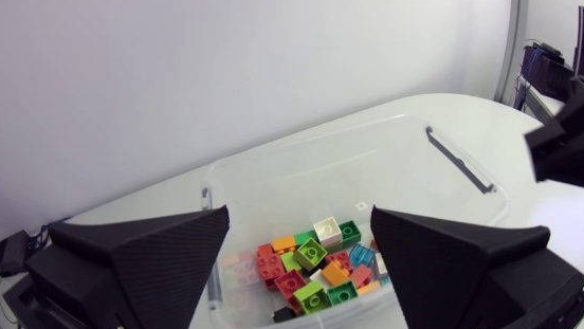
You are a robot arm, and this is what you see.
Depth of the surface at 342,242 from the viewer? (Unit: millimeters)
Relative to the camera, the surface at 342,242 sits at a depth of 330 millimeters.

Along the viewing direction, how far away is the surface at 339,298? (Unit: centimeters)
Seen from the camera, the surface at 339,298 lies at a depth of 23.2 centimeters.

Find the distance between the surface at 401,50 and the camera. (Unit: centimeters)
The surface at 401,50 is at a depth of 59.2 centimeters.

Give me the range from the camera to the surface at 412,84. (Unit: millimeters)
The z-distance from the camera to the surface at 412,84 is 691 millimeters.

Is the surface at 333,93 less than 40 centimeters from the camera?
Nope.

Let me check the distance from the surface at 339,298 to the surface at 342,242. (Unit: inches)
The estimated distance from the surface at 342,242 to the surface at 339,298 is 4.2 inches.

